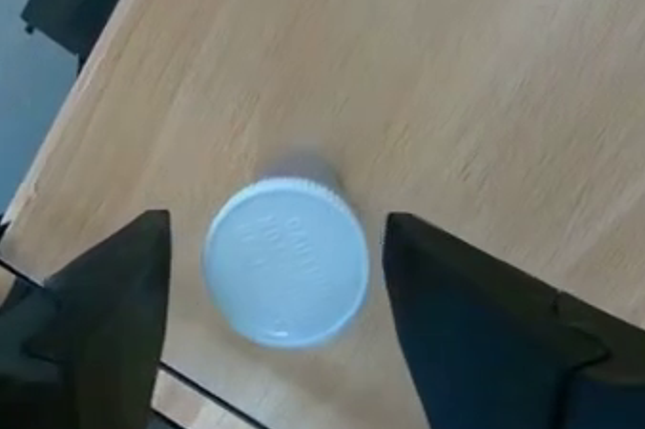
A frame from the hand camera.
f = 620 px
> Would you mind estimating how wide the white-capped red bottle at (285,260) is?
About 2.6 centimeters.
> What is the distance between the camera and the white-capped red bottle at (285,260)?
That's 9.4 centimeters.
